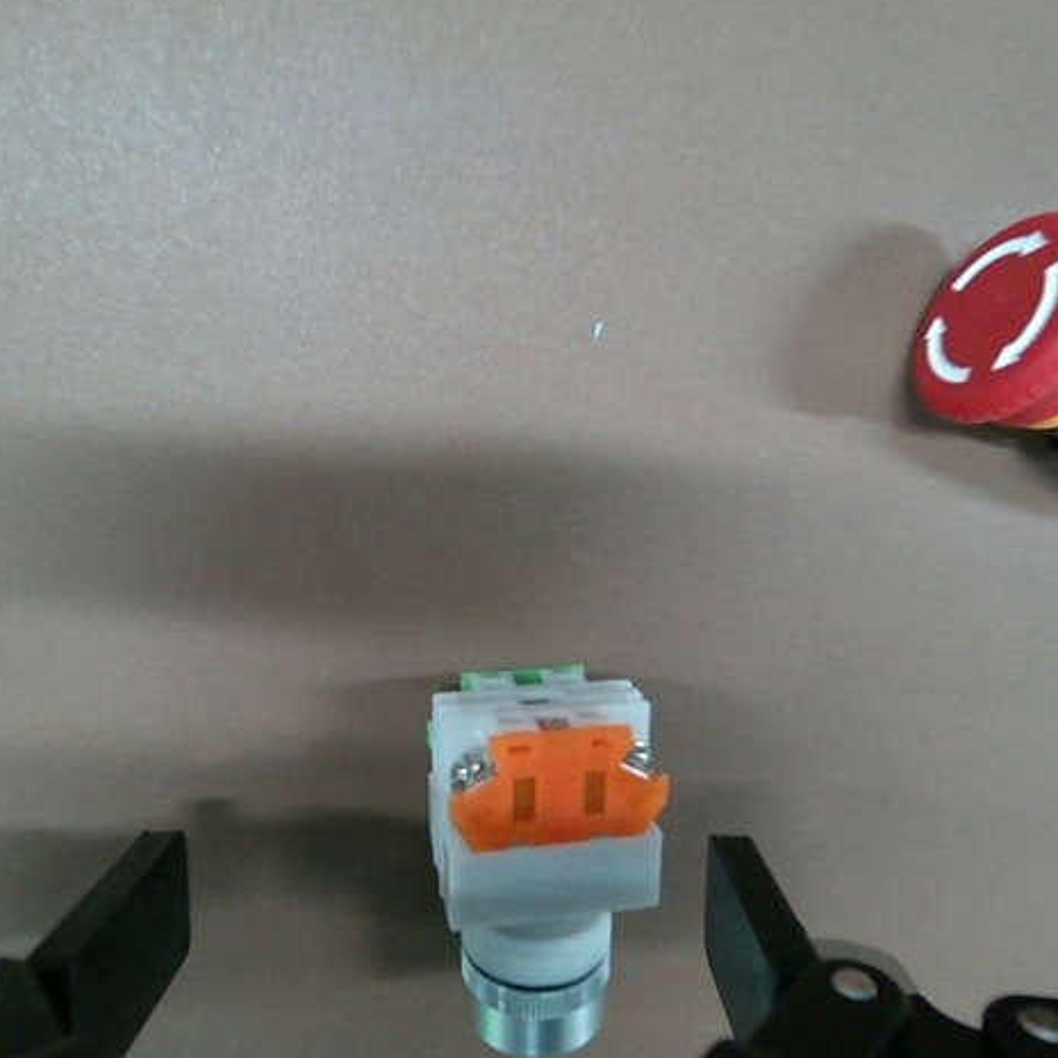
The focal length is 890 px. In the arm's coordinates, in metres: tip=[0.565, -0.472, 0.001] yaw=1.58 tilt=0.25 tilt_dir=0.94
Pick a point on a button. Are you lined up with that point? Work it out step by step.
Button: pixel (1036, 331)
Where the gripper would land: (450, 855)
Gap right in the picture ≈ 0.096 m
Gap up in the picture ≈ 0.094 m
Picture right, in the arm's axes = (cos(yaw), sin(yaw)) = (cos(1.58), sin(1.58)) = (-0.009, 1.000)
Picture up, in the arm's axes = (-sin(yaw), cos(yaw)) = (-1.000, -0.009)
Move = gap right * picture right + gap up * picture up = 0.096 * (-0.009, 1.000) + 0.094 * (-1.000, -0.009) = (-0.095, 0.095) m
Goal = tip + move = (0.565, -0.472) + (-0.095, 0.095) = (0.470, -0.377) m
Length of the move = sqrt((-0.095)^2 + 0.095^2) = 0.134 m
Lined up (within 0.02 m)? 0.134 >= 0.02, so no
